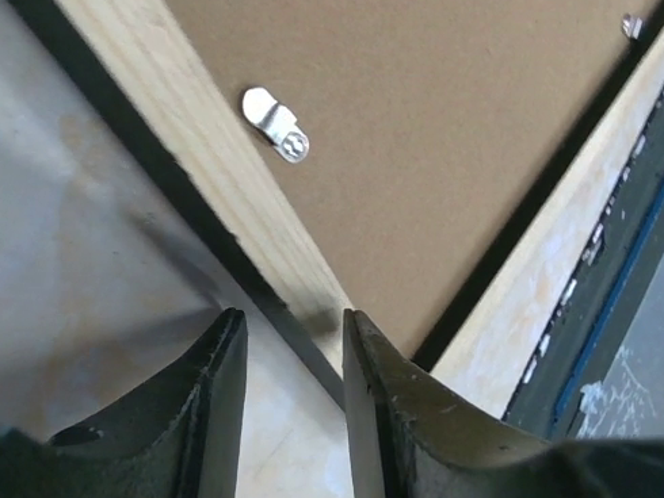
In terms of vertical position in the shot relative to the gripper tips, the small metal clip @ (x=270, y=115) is further up.
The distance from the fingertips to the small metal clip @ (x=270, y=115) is 2in.
